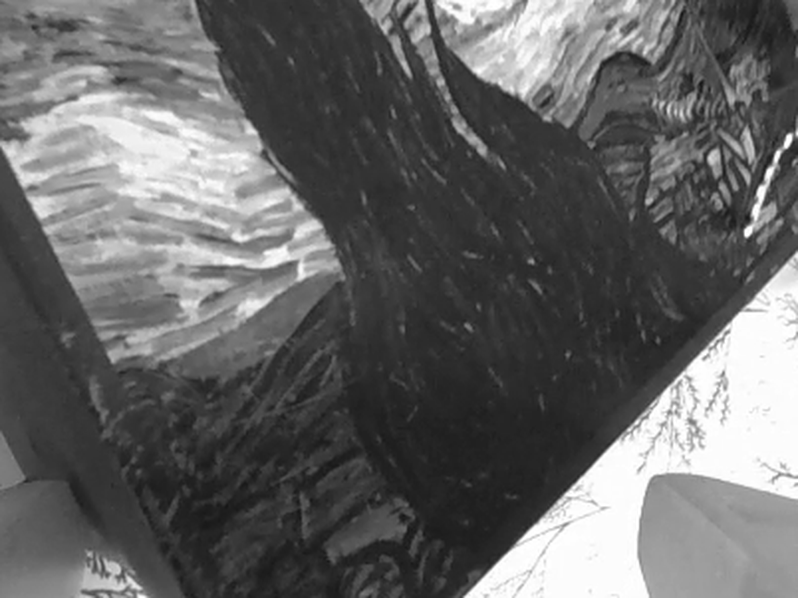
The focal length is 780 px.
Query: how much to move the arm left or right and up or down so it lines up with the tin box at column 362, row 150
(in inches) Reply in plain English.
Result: Along its own axes, the gripper should go toward the tin box at column 362, row 150 by 0.0 inches to the left and 1.8 inches up.
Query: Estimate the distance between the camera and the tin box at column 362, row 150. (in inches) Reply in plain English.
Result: From the viewpoint of this photo, the tin box at column 362, row 150 is 3.0 inches away.
